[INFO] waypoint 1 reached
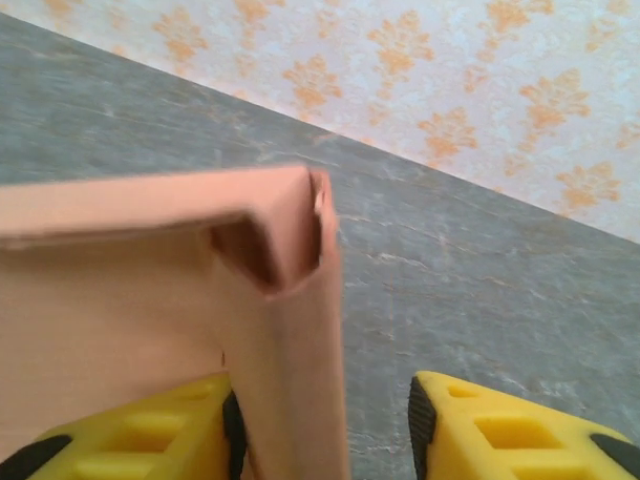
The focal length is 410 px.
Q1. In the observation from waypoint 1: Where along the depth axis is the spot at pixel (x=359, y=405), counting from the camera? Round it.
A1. About 0.22 m

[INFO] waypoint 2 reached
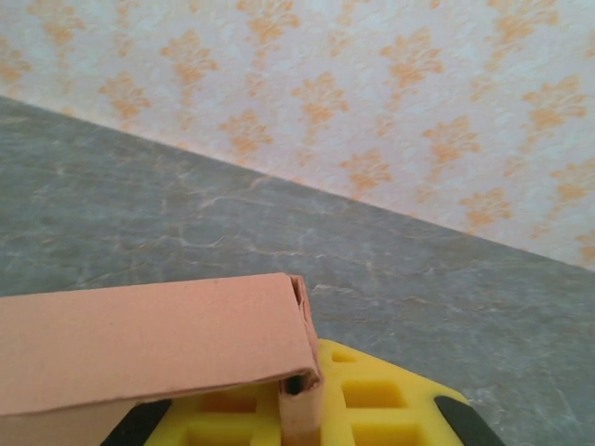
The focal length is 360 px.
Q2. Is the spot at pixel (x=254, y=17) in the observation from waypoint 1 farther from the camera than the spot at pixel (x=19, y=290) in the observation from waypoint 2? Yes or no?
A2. Yes

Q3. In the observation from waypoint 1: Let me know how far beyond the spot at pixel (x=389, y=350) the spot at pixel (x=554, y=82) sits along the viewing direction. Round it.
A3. About 0.10 m

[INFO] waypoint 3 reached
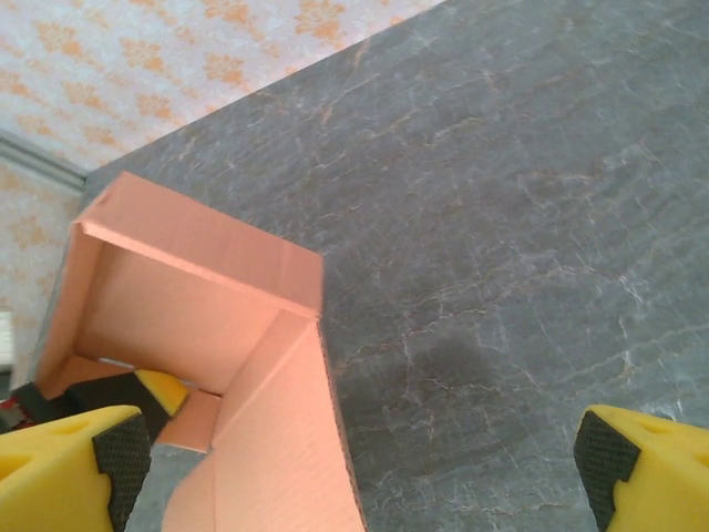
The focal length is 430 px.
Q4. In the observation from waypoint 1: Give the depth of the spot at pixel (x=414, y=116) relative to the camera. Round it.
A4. About 0.39 m

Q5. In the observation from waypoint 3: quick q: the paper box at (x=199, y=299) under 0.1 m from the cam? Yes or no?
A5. No

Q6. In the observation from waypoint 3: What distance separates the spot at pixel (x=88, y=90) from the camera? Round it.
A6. About 0.57 m

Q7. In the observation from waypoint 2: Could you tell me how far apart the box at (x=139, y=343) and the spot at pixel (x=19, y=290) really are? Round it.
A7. About 0.24 m

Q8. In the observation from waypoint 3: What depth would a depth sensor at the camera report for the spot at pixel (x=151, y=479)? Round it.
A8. About 0.41 m

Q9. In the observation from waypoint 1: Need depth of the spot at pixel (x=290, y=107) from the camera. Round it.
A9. About 0.42 m

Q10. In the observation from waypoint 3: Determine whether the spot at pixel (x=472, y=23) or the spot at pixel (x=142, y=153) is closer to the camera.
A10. The spot at pixel (x=472, y=23)

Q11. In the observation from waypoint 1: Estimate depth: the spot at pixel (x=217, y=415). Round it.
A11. About 0.07 m

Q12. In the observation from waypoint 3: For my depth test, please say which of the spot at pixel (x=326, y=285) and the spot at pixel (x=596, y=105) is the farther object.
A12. The spot at pixel (x=326, y=285)

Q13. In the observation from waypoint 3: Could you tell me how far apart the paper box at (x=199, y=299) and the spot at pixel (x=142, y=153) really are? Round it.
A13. About 0.51 m

